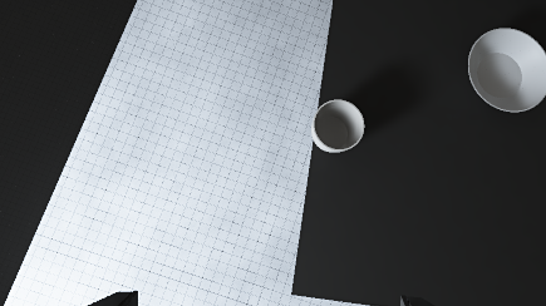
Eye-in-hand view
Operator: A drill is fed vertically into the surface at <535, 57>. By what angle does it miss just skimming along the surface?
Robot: 39 deg
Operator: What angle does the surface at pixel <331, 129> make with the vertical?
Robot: 90 deg
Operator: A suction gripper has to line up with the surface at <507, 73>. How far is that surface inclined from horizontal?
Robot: 0 deg
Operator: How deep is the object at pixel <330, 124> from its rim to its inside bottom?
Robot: 4.6 centimetres
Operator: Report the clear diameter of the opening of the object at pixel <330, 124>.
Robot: 4.5 centimetres
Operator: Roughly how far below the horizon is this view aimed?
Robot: 82 deg
